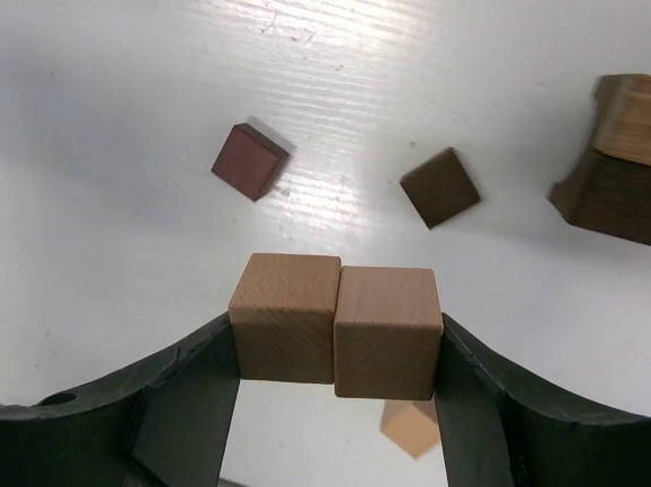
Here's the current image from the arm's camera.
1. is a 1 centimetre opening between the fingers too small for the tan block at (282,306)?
yes
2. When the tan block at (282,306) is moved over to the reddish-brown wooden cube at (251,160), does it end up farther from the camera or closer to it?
farther
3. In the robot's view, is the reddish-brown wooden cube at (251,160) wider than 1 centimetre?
yes
